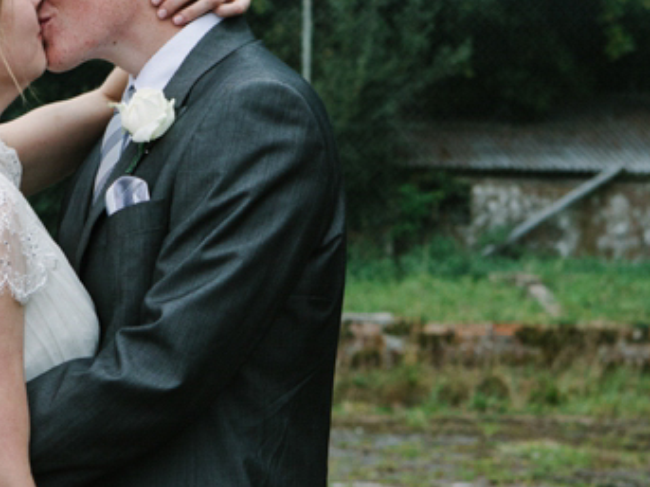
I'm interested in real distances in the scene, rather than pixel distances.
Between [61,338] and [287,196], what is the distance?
1.09 feet

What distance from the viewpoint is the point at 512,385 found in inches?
470

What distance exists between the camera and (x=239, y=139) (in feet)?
6.77

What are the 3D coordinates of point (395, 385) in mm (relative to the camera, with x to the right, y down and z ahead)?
(489, 992, 11903)

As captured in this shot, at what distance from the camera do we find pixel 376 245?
42.4ft

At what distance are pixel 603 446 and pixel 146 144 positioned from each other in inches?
335

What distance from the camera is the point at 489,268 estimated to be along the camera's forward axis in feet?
43.9

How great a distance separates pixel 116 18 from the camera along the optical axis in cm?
222

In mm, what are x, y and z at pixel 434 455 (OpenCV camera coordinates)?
(639, 1233, 9889)

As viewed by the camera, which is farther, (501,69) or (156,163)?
(501,69)

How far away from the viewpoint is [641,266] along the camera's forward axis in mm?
13629

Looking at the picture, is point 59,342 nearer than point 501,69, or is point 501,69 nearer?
point 59,342

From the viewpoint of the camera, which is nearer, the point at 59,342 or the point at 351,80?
the point at 59,342

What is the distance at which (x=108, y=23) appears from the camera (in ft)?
7.28

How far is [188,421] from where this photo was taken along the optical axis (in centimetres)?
203

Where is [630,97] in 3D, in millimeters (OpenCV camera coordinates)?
(2518, -1198, 14280)

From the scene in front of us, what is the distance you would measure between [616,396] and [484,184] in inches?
100

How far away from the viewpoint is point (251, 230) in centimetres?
202

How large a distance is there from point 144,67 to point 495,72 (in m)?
11.5

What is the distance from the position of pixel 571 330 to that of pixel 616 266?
4.38ft

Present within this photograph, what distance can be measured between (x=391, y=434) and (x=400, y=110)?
3.27 metres
